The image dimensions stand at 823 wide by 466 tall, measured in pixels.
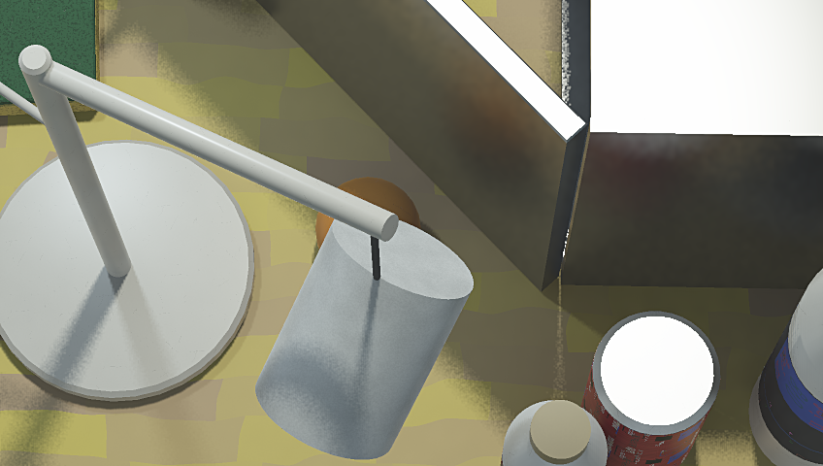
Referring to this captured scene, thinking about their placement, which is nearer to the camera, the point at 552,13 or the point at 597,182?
the point at 597,182

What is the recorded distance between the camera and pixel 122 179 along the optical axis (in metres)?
1.363

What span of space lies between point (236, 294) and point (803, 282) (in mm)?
322

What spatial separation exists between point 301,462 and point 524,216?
0.193 meters

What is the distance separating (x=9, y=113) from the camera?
1.385 metres

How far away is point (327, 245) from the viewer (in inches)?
42.28

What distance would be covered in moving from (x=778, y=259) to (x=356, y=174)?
0.251 m

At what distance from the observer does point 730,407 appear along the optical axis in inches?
52.51

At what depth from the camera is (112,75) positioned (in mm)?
1398

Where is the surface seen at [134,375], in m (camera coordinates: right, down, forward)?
(-0.156, 0.080, 1.326)

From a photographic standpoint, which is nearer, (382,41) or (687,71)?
(687,71)

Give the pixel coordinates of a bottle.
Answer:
(554,437)

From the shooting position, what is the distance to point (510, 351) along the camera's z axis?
4.410 feet

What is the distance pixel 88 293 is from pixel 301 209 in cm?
13.2

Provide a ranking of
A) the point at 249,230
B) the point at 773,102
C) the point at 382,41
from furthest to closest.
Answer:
the point at 249,230 > the point at 382,41 > the point at 773,102

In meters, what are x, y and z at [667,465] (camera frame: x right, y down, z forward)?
(0.140, 0.127, 1.289)

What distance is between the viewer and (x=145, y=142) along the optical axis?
4.501ft

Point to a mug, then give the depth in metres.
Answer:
(362, 340), 1.063 metres

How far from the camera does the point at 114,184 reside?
1.361 m
